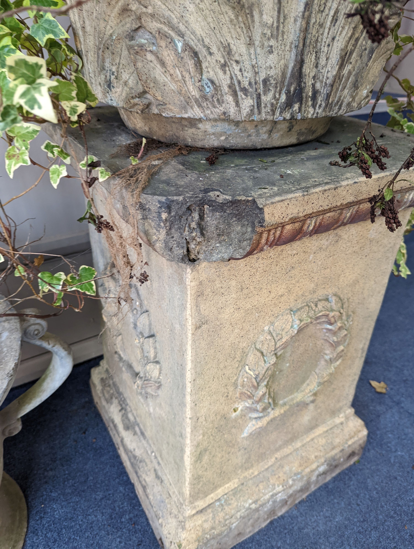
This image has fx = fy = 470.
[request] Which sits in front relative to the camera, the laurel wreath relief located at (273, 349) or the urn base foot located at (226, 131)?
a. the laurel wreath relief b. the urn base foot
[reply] b. the urn base foot
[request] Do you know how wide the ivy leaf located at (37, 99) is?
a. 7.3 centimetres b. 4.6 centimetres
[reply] b. 4.6 centimetres
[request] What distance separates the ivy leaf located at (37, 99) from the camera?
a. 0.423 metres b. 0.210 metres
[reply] a. 0.423 metres
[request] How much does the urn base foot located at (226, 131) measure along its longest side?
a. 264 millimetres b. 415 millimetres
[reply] a. 264 millimetres
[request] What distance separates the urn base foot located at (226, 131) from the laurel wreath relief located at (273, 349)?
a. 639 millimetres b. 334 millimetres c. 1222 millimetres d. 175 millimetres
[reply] b. 334 millimetres
